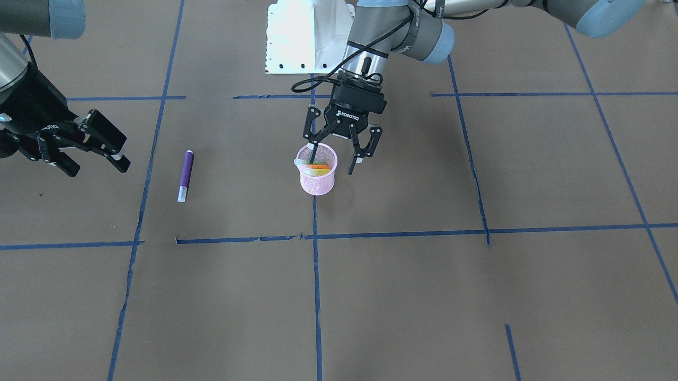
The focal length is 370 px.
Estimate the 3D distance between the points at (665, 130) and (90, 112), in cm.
133.1
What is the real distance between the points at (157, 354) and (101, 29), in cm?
92.8
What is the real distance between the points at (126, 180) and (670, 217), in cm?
131.8
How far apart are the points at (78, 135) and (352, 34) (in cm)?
43.1
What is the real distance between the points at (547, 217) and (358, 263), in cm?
47.4
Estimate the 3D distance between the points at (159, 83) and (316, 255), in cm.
64.6
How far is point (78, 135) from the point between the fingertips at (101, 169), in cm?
8.5
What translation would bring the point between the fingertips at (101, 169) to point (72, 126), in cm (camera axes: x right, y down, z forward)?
2.0, -5.0, -8.8
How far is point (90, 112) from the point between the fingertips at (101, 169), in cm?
12.1
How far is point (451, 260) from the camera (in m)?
0.82
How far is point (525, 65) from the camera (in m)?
1.07
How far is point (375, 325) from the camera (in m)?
0.76
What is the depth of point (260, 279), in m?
0.79
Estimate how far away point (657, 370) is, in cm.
75.2
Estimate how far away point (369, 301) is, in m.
0.78
